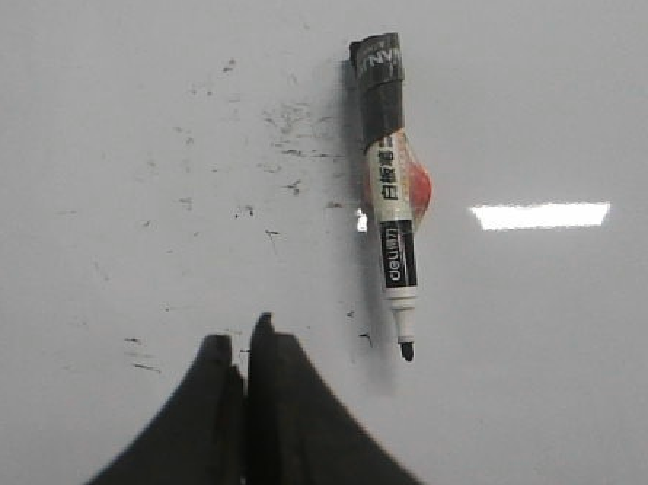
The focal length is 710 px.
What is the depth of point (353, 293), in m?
0.321
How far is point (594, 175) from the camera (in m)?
0.317
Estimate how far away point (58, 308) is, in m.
0.330
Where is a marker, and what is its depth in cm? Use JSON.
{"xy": [376, 54], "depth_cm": 30.0}
